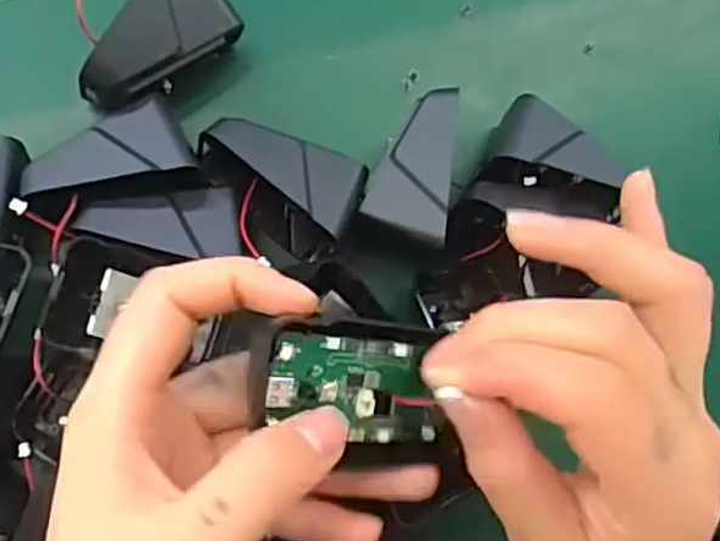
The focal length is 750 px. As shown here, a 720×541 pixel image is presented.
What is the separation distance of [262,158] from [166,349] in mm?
116

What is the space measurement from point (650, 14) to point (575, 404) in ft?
0.867

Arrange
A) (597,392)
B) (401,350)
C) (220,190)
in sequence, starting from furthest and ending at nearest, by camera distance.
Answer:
(220,190) → (401,350) → (597,392)

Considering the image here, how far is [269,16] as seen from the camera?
0.349 metres

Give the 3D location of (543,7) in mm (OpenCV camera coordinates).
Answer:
(86, -120, 367)

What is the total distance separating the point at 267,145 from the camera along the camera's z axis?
305 millimetres

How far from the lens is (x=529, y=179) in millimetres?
324

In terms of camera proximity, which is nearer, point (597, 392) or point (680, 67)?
point (597, 392)

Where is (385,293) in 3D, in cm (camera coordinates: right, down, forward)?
(1.1, 1.1, 32.2)

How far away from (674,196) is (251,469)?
271 millimetres

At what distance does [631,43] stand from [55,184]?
268 mm

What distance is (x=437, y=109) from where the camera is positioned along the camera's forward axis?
0.314m

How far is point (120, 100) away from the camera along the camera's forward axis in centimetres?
29.9

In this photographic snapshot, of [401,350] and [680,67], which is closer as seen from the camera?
[401,350]

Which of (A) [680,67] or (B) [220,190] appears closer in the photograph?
(B) [220,190]

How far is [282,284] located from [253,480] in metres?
0.055

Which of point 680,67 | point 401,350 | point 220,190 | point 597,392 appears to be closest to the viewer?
point 597,392

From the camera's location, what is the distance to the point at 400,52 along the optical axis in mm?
356

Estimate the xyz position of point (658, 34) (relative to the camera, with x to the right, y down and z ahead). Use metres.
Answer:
(0.143, -0.111, 0.375)

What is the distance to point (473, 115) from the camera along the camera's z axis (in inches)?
13.75

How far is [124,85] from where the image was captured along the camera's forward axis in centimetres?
29.8

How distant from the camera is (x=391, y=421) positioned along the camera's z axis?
0.221 meters

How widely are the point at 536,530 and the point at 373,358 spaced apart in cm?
6.6
